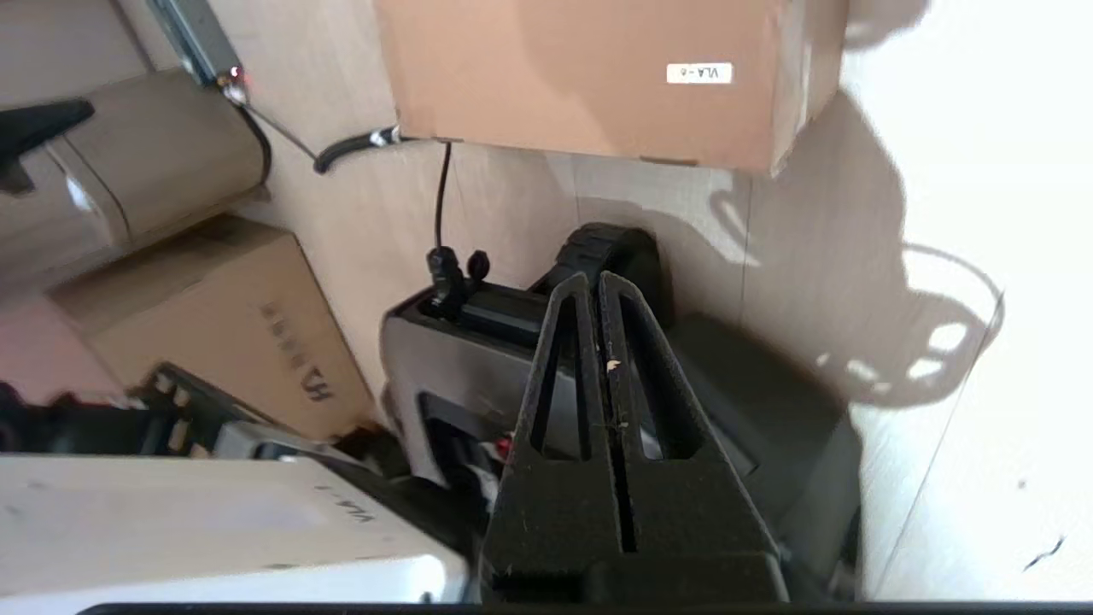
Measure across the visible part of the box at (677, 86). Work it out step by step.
True size ~ 35.9 cm
Edge pixels: (392, 86), (837, 86)
Size in the image = 837 - 392 = 445 px
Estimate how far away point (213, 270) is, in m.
1.082
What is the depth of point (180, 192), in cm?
96.8
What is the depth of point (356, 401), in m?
1.403
